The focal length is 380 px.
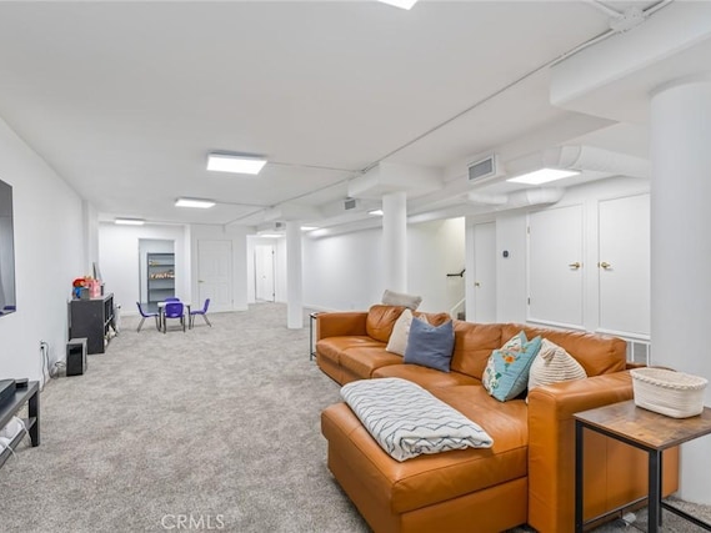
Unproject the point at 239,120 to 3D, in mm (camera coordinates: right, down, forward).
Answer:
(-954, -1196, 3098)

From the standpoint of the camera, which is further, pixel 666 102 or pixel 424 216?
pixel 424 216

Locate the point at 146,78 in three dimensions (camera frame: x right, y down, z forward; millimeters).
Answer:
(-1317, -1189, 2371)

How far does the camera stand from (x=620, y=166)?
3625 millimetres

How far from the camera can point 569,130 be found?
10.5 ft

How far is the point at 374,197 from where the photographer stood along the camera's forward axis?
5.24m

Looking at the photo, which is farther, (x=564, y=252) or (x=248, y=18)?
(x=564, y=252)

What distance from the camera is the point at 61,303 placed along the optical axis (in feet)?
16.3

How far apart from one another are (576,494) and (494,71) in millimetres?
2314

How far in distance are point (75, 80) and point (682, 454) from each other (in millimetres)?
4160

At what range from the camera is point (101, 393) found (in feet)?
12.5

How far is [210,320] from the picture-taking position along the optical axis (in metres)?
8.91

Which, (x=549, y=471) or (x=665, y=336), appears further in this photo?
(x=665, y=336)

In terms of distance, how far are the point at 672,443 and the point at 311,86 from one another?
261 centimetres

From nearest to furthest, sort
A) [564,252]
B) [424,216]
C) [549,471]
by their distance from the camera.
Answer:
[549,471] → [564,252] → [424,216]

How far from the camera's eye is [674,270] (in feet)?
6.56

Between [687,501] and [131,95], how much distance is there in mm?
4129

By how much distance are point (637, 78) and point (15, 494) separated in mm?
4045

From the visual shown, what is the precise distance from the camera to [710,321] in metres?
1.94

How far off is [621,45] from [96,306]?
249 inches

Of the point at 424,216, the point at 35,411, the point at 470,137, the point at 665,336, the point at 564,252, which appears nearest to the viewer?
the point at 665,336

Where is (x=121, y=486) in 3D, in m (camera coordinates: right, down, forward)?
(-1.37, 1.29, 2.20)

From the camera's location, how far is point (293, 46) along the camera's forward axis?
6.80 feet
